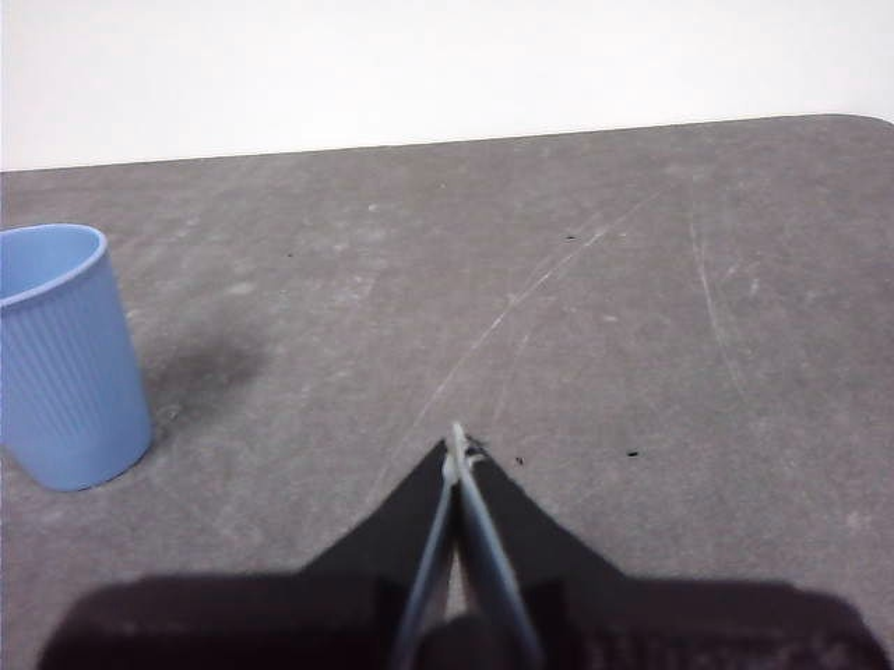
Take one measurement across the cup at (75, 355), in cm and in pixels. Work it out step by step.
Actual size ~ 12.2 cm
Edges: (75, 225), (75, 489)
Size in the image = 489 - 225 = 264 px
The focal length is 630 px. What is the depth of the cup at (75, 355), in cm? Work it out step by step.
Distance from the camera = focal length * actual size / size in the image = 630 * 12.2 / 264 = 29.1 cm
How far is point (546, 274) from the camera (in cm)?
44.0
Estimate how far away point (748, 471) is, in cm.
27.9
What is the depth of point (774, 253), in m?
0.438
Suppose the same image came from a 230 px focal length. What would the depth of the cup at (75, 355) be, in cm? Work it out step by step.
Distance from the camera = focal length * actual size / size in the image = 230 * 12.2 / 264 = 10.6 cm
